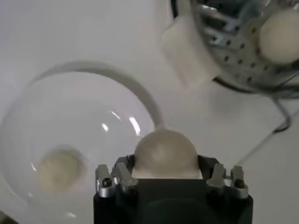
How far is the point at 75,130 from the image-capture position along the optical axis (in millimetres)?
422

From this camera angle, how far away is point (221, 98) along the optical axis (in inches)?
18.58

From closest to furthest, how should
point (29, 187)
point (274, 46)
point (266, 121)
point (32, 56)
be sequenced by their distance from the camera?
point (274, 46) → point (32, 56) → point (29, 187) → point (266, 121)

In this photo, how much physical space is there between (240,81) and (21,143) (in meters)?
0.42

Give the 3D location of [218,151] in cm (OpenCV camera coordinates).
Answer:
(17.3, 9.8, 49.8)

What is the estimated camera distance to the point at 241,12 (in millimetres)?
296

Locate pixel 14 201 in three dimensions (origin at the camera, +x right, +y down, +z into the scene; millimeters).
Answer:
(-285, 189, 432)

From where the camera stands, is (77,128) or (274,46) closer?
(274,46)

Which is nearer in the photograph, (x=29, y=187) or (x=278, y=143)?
(x=29, y=187)

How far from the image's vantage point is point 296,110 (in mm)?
517

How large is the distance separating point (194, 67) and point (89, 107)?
9.75 inches

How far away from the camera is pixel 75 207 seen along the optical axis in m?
0.46

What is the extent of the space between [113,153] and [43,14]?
0.30 m

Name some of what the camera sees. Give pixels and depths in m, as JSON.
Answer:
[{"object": "steamer", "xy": [237, 58], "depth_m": 0.309}]

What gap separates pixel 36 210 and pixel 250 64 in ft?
1.68

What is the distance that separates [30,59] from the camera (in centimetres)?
38.7

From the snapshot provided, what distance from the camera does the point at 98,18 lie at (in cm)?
39.5

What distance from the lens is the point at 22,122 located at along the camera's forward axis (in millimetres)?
395
